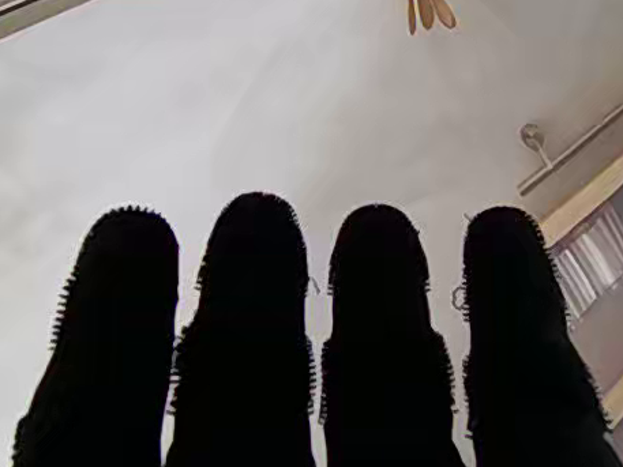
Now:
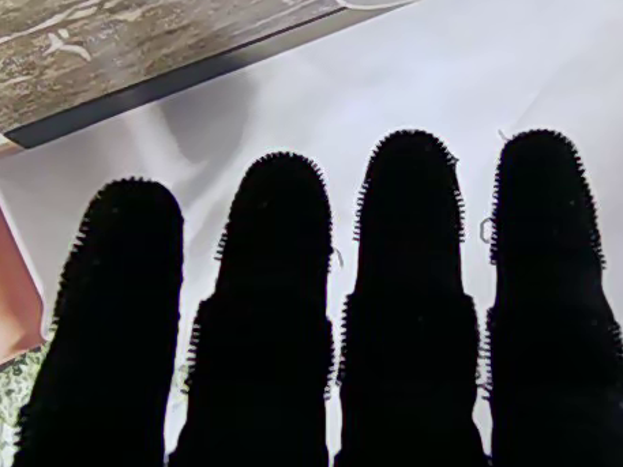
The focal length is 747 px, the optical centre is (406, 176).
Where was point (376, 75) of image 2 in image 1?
[78, 71]
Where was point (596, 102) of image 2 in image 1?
[313, 79]
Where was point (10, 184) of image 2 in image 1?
out of view
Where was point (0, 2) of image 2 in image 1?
out of view
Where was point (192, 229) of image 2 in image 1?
out of view
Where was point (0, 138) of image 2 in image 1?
out of view
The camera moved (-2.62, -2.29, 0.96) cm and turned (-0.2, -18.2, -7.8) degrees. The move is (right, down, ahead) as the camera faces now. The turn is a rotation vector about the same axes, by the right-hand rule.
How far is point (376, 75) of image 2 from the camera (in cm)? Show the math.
In image 1: (78, 71)
Lens distortion: small
Corrected for the turn = (78, 71) rotated by (0.2, 18.2, 7.8) degrees = (349, 52)
Parallax in x = 349 - 376 = -27 px
Pixels from centre = 349 - 406 = -57 px
Depth = (focal length * move right - pixels from centre * move ahead) / parallax = (747 * (-2.62) - (-57) * 0.96) / (-27) = (-1957.14 - (-54.72)) / (-27) = -1902.42 / (-27) = 70.5 cm
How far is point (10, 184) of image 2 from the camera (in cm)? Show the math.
In image 1: out of view, so can't triangulate
Depth ≈ 60.9 cm
